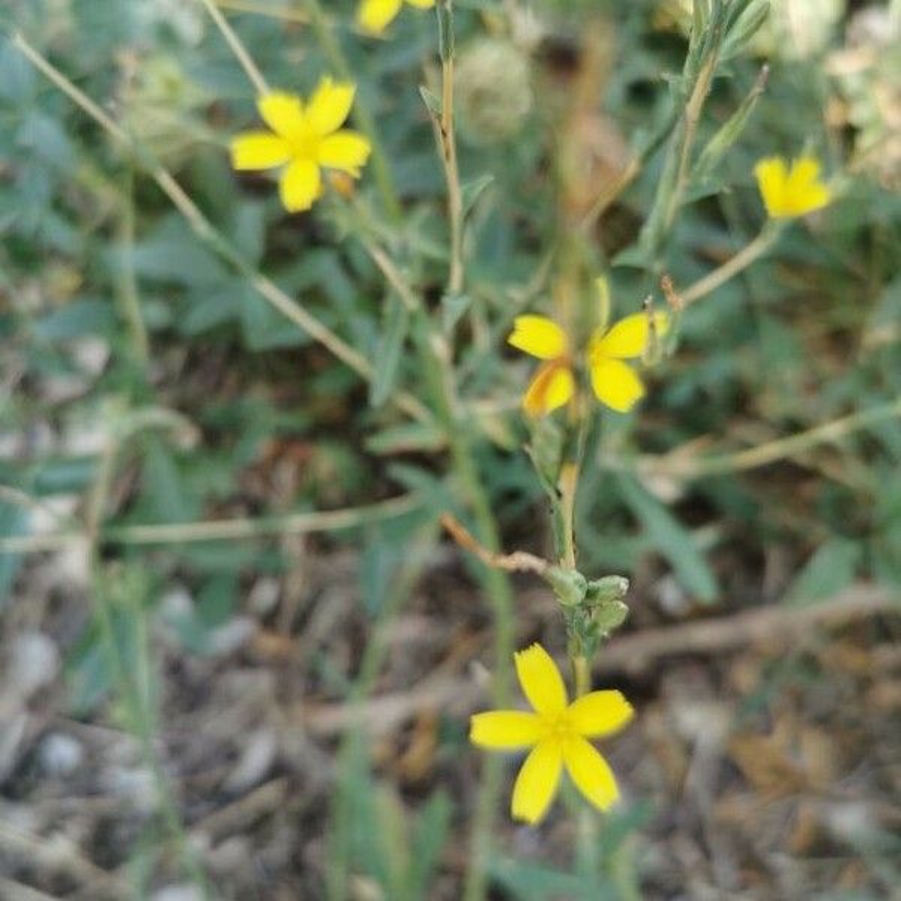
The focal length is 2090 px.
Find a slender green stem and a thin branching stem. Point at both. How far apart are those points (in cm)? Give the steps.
Slender green stem: pixel (126, 676), depth ≈ 29.0 cm
Thin branching stem: pixel (218, 236), depth ≈ 26.6 cm
Gap in the image plane ≈ 6.0 cm
Depth gap = 29.0 - 26.6 = 2.4 cm
Straight-line distance = √(gap in the image plane² + depth gap²) = √(6.0² + 2.4²) = 6.5 cm
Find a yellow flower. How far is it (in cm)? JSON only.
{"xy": [553, 736], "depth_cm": 21.6}
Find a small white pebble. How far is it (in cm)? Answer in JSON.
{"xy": [32, 662], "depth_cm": 32.5}
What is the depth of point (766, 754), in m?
0.313
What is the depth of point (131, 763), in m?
0.319
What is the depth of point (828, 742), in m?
0.312
